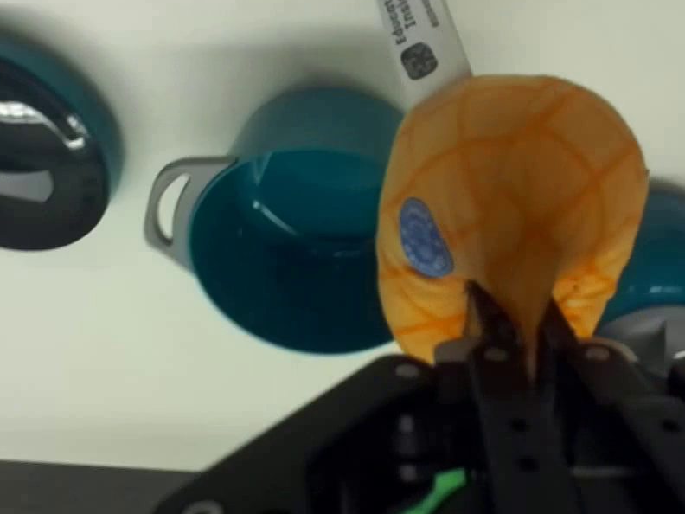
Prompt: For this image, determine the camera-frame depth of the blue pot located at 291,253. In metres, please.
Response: 0.356 m

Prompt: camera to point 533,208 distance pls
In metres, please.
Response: 0.145 m

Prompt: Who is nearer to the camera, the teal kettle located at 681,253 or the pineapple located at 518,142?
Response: the pineapple

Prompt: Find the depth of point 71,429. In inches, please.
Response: 19.4 in

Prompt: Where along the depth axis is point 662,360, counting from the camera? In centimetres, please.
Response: 28.4 cm

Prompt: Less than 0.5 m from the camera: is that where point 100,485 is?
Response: no

